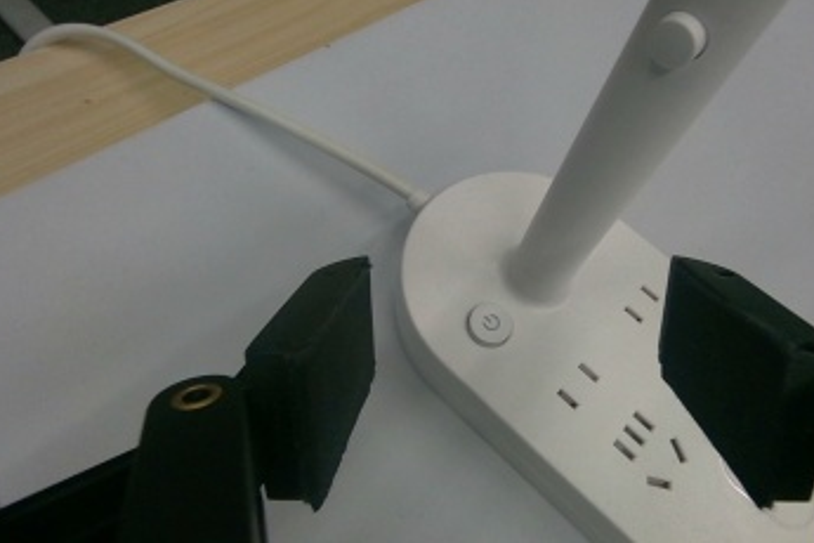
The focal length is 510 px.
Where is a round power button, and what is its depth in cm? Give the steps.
Pixel: (491, 326)
Opposite edges: (468, 324), (513, 324)
Size in pixels = 513 − 468 = 45 px
Physical size ≈ 1.6 cm
Depth = focal length × physical size / size in pixels = 510 × 1.6 / 45 = 18.1 cm
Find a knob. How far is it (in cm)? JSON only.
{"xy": [678, 38], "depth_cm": 9.2}
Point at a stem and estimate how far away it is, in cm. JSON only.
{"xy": [609, 154], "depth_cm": 12.3}
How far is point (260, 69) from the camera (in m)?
0.281
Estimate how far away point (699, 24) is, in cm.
9.1
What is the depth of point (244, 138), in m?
0.235
